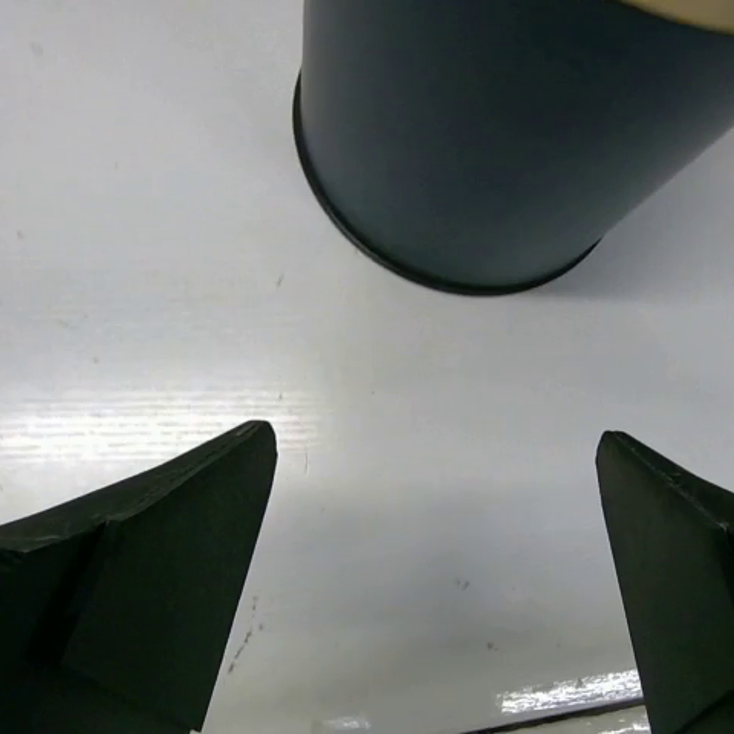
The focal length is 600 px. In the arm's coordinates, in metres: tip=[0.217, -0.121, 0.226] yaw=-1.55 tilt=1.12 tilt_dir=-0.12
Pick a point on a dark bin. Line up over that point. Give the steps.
Dark bin: at (479, 136)
Going straight down, the gripper lands at: (344, 475)
Gap right in the picture ≈ 0.030 m
Gap up in the picture ≈ 0.123 m
Picture right, in the arm's axes = (cos(yaw), sin(yaw)) = (cos(-1.55), sin(-1.55)) = (0.021, -1.000)
Picture up, in the arm's axes = (-sin(yaw), cos(yaw)) = (1.000, 0.021)
Move = gap right · picture right + gap up · picture up = 0.030 · (0.021, -1.000) + 0.123 · (1.000, 0.021) = (0.124, -0.027) m
Goal = tip + move = (0.217, -0.121) + (0.124, -0.027) = (0.341, -0.148) m
Distance to move = √(0.124² + (-0.027)²) = 0.127 m
Lined up to begin with (within 0.02 m)? 0.127 ≥ 0.02, so no
